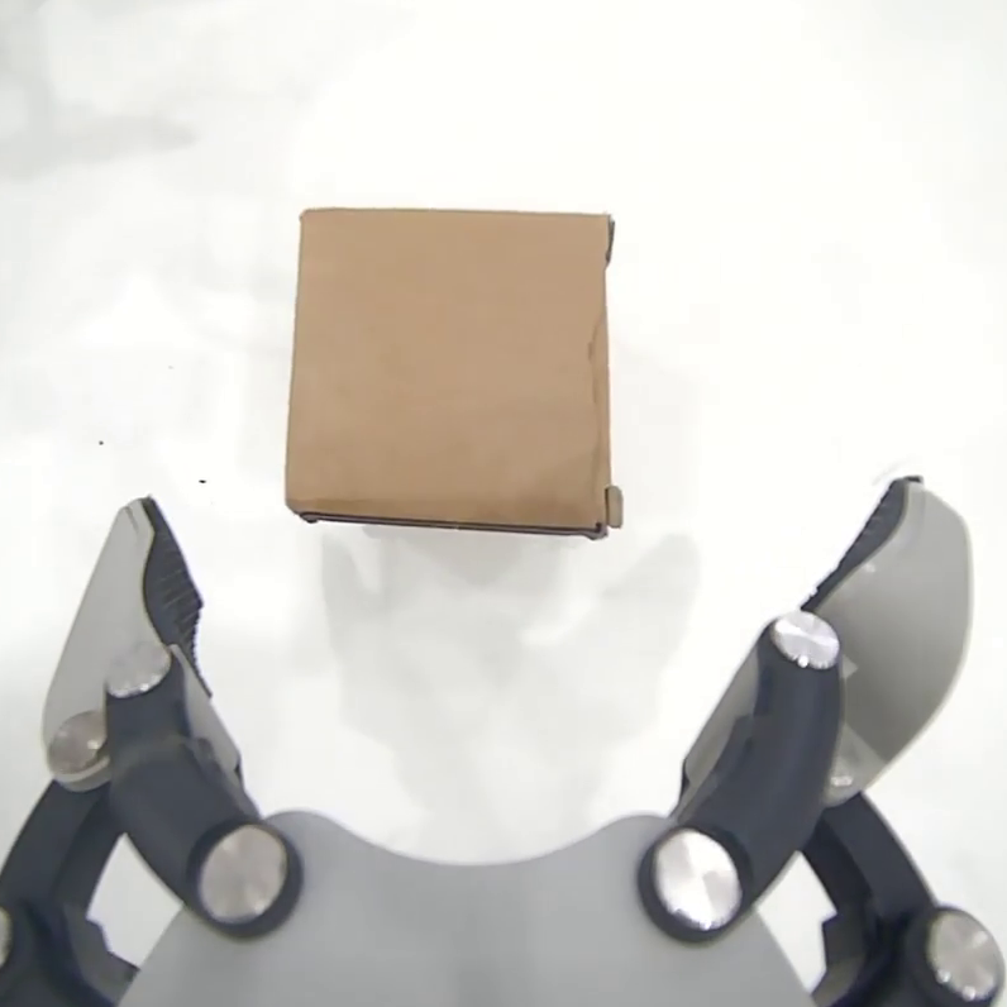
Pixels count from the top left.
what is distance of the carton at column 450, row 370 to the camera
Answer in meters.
0.156 m from the camera.
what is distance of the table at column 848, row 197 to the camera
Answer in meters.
0.241 m from the camera.
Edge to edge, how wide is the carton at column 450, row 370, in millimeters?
About 82 mm, judging by the image.
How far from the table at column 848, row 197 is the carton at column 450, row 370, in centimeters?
It comes to 20.1 cm.
